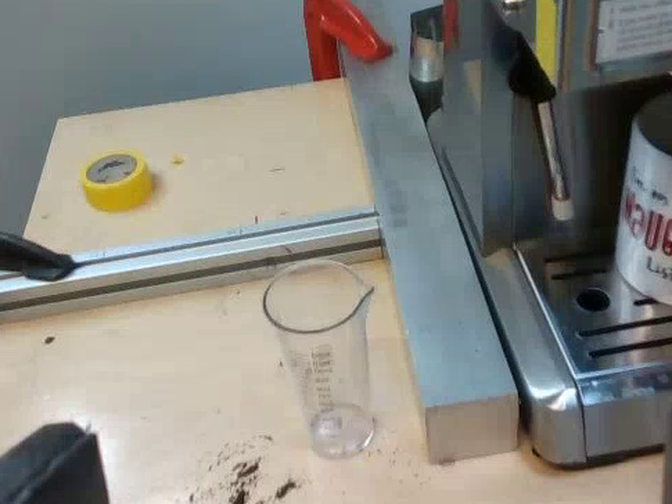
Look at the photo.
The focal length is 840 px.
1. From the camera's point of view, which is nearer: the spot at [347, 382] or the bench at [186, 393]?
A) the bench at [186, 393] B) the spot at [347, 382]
B
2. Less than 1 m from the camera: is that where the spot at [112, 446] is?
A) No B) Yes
B
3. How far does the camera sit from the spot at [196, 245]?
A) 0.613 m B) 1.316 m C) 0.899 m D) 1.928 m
A
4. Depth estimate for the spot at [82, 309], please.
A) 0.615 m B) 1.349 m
A
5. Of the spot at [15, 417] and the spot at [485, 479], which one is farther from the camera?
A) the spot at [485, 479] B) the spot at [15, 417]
B
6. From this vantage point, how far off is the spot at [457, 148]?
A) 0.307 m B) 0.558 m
B
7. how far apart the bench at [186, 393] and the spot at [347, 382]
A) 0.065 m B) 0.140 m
B
